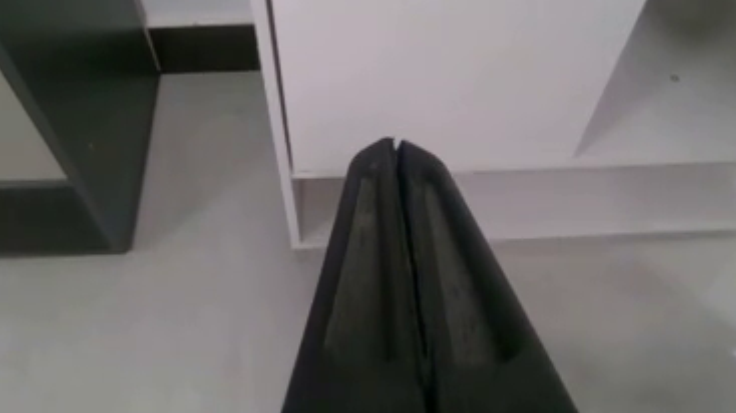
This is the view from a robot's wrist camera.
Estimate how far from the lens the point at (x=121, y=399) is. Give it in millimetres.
574mm
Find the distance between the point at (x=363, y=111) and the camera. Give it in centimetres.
47.6cm
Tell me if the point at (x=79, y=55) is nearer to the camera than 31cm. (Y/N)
N
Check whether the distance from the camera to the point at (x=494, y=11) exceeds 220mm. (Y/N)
Y
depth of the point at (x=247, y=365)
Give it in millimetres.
593mm
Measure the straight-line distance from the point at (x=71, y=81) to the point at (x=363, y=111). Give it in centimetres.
24.0cm
